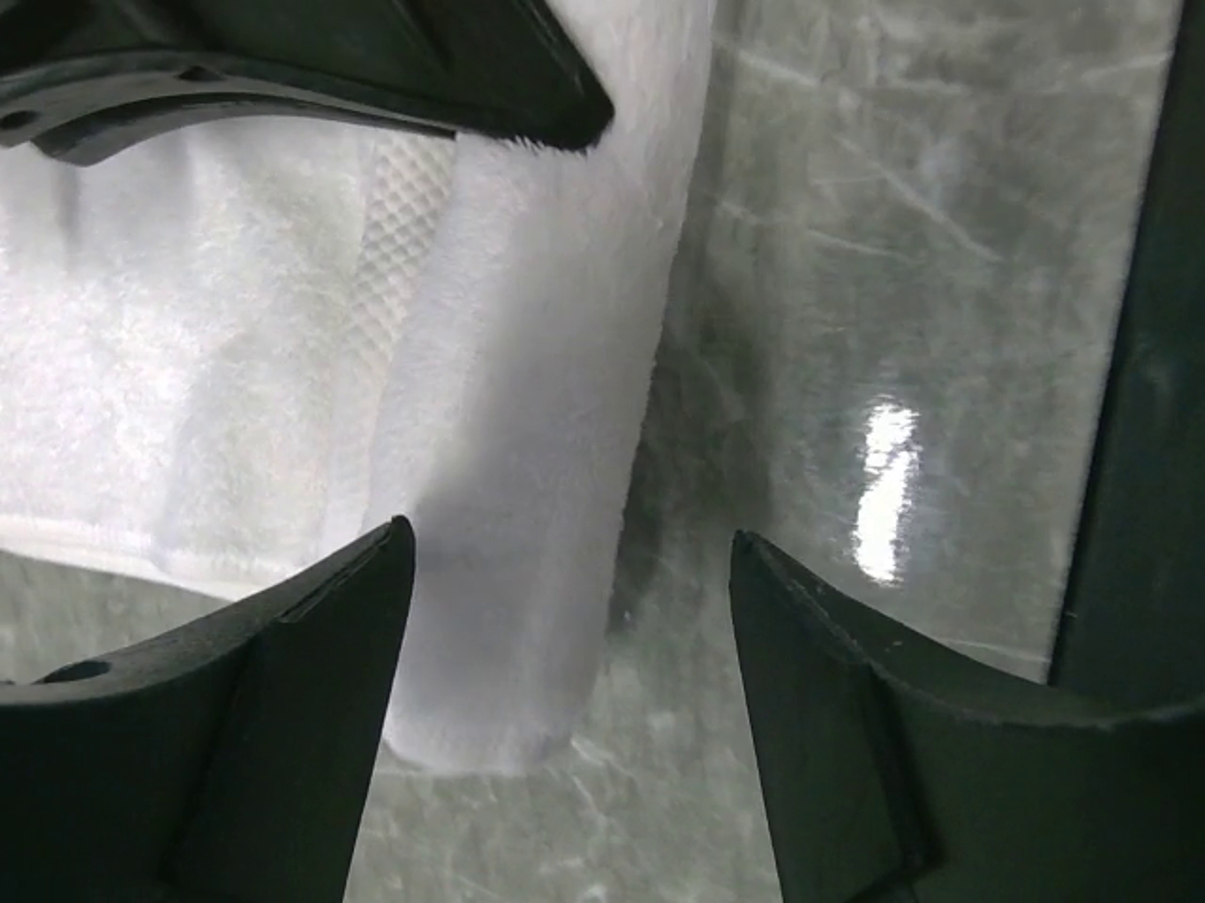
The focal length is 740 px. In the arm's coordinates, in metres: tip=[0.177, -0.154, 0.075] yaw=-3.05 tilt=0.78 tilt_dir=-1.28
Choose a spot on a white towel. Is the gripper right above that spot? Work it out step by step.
White towel: pixel (287, 333)
Going straight down, the gripper lands at: (596, 517)
Gap right in the picture ≈ -0.097 m
Gap up in the picture ≈ 0.044 m
Picture right, in the arm's axes = (cos(yaw), sin(yaw)) = (cos(-3.05), sin(-3.05)) = (-0.996, -0.091)
Picture up, in the arm's axes = (-sin(yaw), cos(yaw)) = (0.091, -0.996)
Move = gap right * picture right + gap up * picture up = -0.097 * (-0.996, -0.091) + 0.044 * (0.091, -0.996) = (0.101, -0.035) m
New position = tip + move = (0.177, -0.154) + (0.101, -0.035) = (0.278, -0.189) m
Distance to move = sqrt(0.101^2 + (-0.035)^2) = 0.107 m
Lined up (within 0.02 m)? 0.107 >= 0.02, so no
